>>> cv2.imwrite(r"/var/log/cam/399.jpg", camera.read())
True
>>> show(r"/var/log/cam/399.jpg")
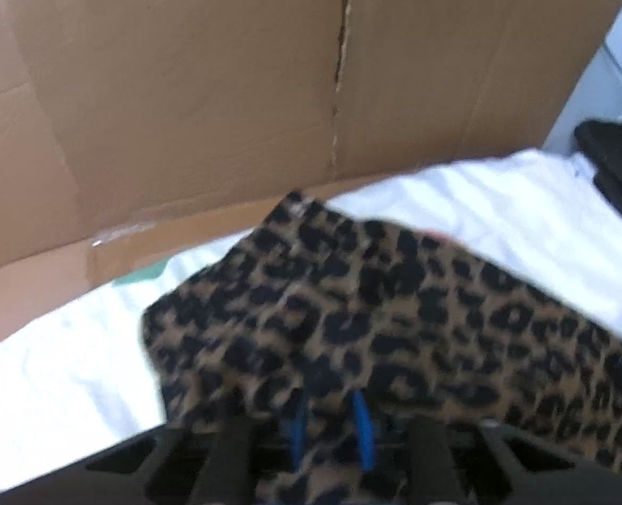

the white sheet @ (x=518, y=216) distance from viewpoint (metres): 0.302
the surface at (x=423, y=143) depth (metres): 0.347
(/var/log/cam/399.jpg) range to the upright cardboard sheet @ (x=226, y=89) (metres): 0.264
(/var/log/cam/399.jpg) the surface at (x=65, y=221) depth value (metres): 0.297
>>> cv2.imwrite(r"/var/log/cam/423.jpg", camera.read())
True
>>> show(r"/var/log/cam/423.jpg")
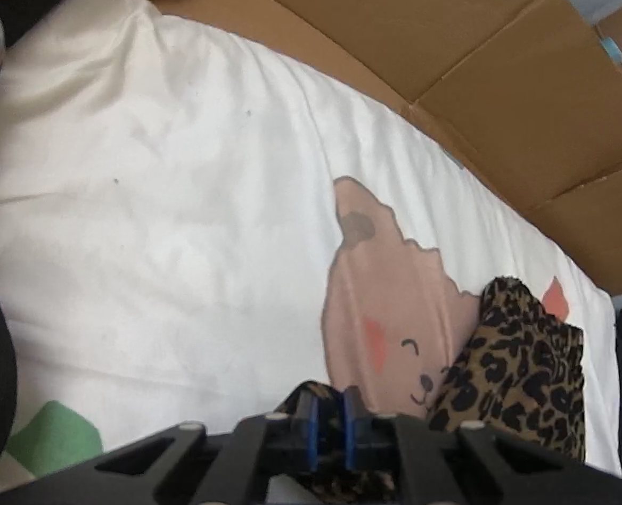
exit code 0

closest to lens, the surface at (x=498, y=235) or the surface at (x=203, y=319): surface at (x=203, y=319)
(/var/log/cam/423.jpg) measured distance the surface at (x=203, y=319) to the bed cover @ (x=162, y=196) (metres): 0.065
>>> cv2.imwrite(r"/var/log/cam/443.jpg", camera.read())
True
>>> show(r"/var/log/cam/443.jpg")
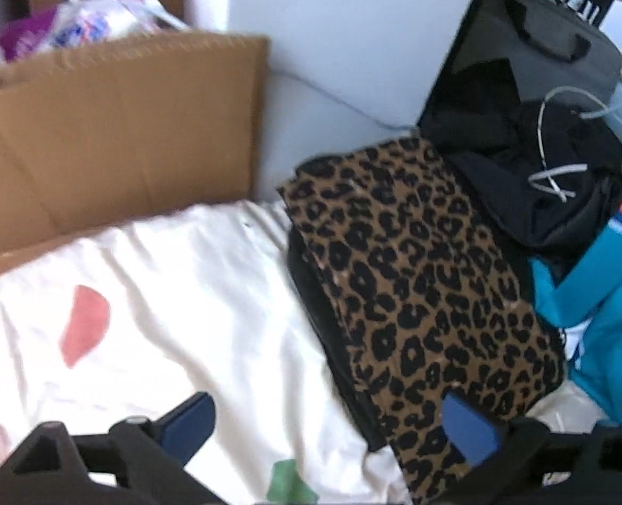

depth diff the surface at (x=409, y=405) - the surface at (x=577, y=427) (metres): -0.045
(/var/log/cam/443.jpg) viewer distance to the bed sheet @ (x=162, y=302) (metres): 0.348
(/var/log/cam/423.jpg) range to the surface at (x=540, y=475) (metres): 0.060
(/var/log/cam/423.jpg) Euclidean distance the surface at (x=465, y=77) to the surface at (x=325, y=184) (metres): 0.235
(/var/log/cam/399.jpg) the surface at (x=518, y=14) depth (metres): 0.253
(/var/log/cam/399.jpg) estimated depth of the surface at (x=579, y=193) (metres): 0.316
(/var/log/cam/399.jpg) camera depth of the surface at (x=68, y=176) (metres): 0.271
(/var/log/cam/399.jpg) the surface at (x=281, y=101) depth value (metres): 0.284
